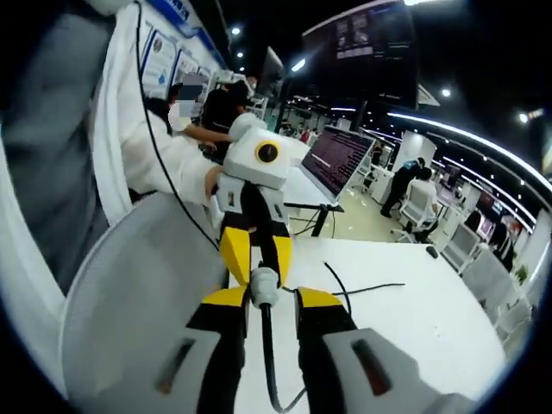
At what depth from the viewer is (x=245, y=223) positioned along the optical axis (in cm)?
15.9

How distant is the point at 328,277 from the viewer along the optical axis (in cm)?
47.5

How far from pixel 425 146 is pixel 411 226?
3580 mm

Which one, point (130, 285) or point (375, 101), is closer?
point (130, 285)

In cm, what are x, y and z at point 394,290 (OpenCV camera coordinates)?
(38.7, 26.6, 45.7)

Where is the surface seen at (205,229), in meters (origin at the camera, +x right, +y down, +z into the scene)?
(-0.141, 0.042, 0.343)

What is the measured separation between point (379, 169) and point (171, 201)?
4.323 metres

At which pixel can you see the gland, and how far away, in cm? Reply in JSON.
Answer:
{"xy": [261, 281], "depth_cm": 11.9}

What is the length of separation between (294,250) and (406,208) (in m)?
2.500

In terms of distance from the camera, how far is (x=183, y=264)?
0.257 m

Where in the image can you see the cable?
[265, 345]

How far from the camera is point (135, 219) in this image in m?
0.182

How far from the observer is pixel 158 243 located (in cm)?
21.4

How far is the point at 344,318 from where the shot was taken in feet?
0.233

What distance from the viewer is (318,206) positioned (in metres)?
0.533

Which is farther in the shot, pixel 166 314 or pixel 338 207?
pixel 338 207

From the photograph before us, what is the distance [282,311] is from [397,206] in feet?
11.512

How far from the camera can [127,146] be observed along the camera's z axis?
20.8 centimetres

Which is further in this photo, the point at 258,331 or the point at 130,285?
the point at 258,331
